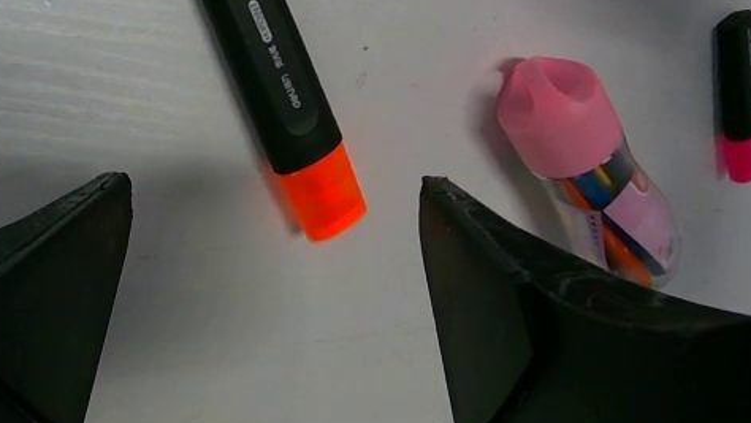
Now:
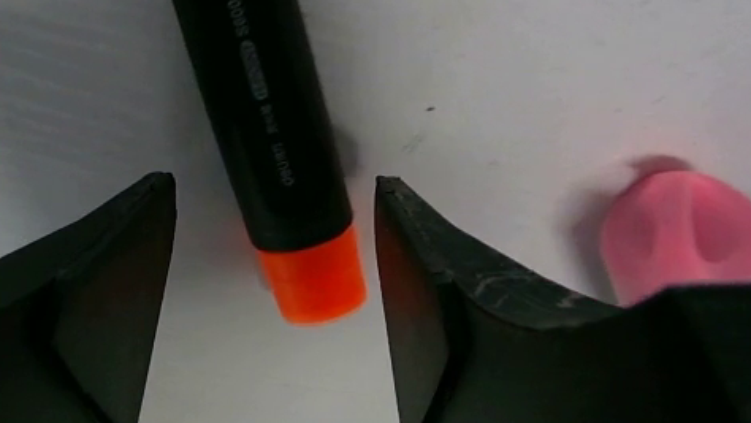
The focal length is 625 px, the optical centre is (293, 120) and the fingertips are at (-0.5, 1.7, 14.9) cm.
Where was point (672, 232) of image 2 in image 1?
[541, 89]
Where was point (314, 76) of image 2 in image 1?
[296, 27]
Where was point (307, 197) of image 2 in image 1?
[311, 117]
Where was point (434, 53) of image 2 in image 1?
[358, 6]
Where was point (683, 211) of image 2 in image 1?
[543, 79]
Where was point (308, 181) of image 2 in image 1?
[309, 105]
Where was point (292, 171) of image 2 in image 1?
[298, 96]
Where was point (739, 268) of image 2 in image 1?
[596, 103]
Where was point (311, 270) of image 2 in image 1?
[322, 183]
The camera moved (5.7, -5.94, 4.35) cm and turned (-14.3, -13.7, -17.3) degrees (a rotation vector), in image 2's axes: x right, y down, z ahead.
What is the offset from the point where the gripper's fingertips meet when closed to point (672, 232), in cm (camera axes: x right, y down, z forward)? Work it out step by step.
In image 1: (541, 89)
Lens distortion: small
With the camera's turn undone = (541, 89) rotated by (14.3, 13.7, 17.3) degrees = (770, 29)
Shift in y = 29 - 232 = -203 px
Pixels from centre = 29 - 120 = -91 px
Depth = (focal length * move down - pixels from centre * move ahead) / shift = (625 * (-5.94) - (-91) * 4.35) / (-203) = (-3712.5 - (-395.85)) / (-203) = -3316.65 / (-203) = 16.3 cm
Right of the camera = (x - centre x) * depth / focal length = (672 - 293) * 16.3 / 625 = 9.9 cm
Down from the camera = (y - centre y) * depth / focal length = (232 - 120) * 16.3 / 625 = 2.9 cm
From the fingertips = (right, down, depth) - fingertips = (9.9, 2.9, 16.3) - (-0.5, 1.7, 14.9) = (10.4, 1.2, 1.4) cm
Would closing now pinch that exact spot? no
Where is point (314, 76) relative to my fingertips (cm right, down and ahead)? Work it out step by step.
In image 1: (296, 27)
Lens distortion: small
With the camera's turn undone = (296, 27) rotated by (14.3, 13.7, 17.3) degrees = (509, -117)
Shift in x = 509 - 314 = 195 px
Pixels from centre = 509 - 293 = 216 px
Depth = (focal length * move right - pixels from centre * move ahead) / shift = (625 * 5.7 - 216 * 4.35) / 195 = (3562.5 - 939.6) / 195 = 2622.9 / 195 = 13.5 cm
Right of the camera = (x - centre x) * depth / focal length = (314 - 293) * 13.5 / 625 = 0.5 cm
Down from the camera = (y - centre y) * depth / focal length = (76 - 120) * 13.5 / 625 = -1.0 cm
From the fingertips = (right, down, depth) - fingertips = (0.5, -1.0, 13.5) - (-0.5, 1.7, 14.9) = (1.0, -2.7, -1.4) cm
Would closing now pinch that exact spot? no
